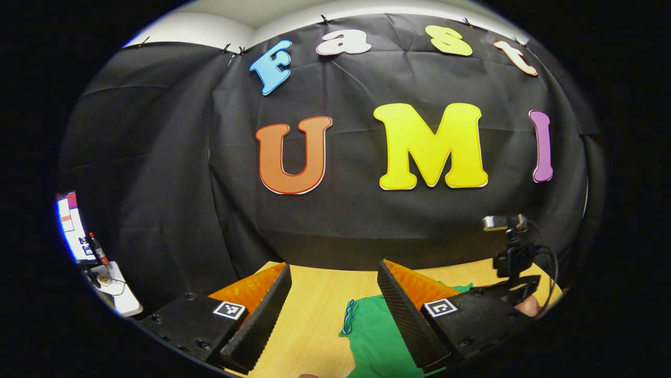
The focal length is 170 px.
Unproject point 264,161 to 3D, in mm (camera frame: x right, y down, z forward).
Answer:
(-209, -103, 468)

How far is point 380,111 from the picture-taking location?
14.58 inches

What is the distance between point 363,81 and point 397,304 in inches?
19.86

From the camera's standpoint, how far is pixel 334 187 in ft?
1.424

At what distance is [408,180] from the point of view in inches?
15.42

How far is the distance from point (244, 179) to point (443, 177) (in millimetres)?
593

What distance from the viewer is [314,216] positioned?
0.463 meters

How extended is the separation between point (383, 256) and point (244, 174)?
1.724ft

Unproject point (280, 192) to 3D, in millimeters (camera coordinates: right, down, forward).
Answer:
(-157, 3, 478)

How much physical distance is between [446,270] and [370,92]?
66.8cm

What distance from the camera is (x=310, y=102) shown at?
0.403 meters

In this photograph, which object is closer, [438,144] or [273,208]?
[438,144]

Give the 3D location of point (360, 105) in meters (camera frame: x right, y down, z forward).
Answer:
(0.069, -0.252, 0.377)

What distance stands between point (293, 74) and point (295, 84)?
0.168 feet

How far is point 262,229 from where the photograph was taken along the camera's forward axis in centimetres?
52.1

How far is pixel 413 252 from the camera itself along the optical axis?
42.4cm

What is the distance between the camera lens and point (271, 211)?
1.625 feet

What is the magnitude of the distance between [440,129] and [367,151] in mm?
214

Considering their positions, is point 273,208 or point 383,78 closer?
point 383,78

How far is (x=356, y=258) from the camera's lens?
1.536 ft
